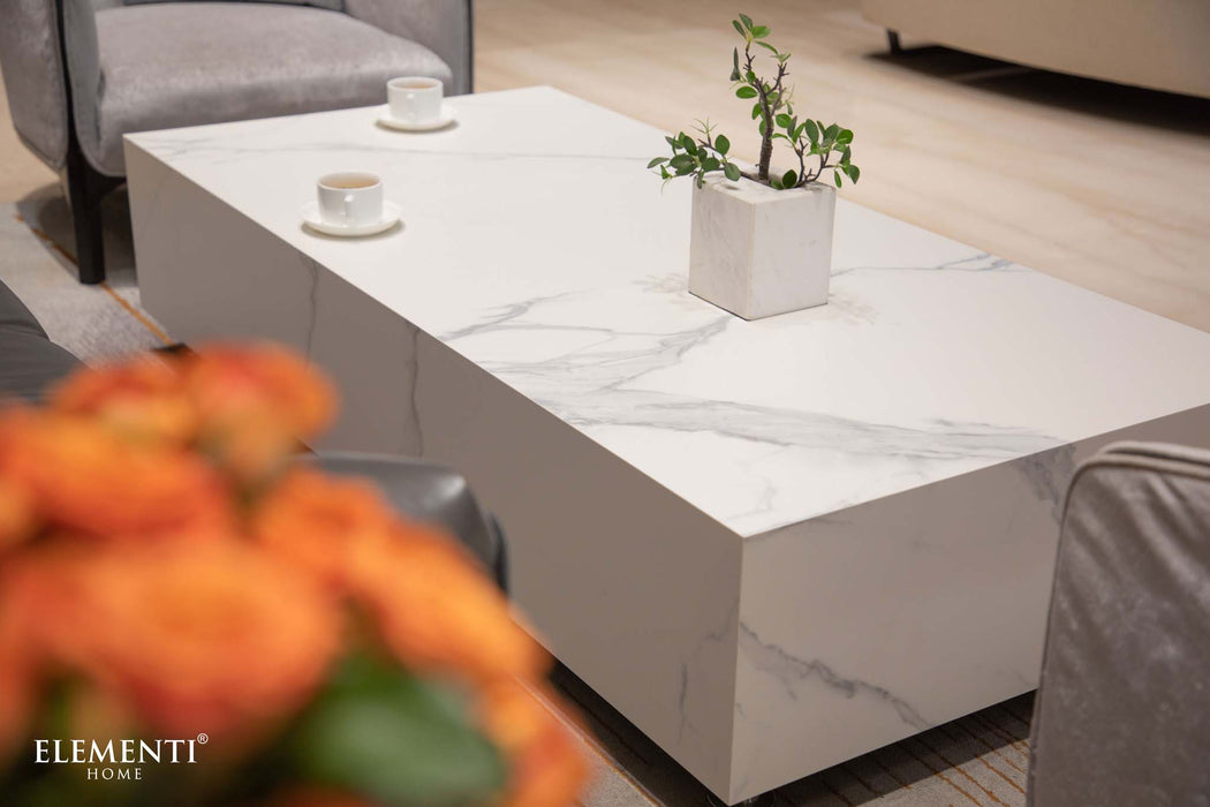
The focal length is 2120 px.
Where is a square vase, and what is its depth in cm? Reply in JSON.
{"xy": [761, 246], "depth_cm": 258.1}
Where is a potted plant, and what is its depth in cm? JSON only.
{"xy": [761, 201], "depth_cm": 256.9}
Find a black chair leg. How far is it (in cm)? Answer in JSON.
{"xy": [88, 215], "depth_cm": 363.0}
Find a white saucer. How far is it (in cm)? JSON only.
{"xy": [353, 228], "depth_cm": 282.5}
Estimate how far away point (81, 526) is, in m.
1.159
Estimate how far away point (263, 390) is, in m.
1.190
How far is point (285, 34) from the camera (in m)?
3.823
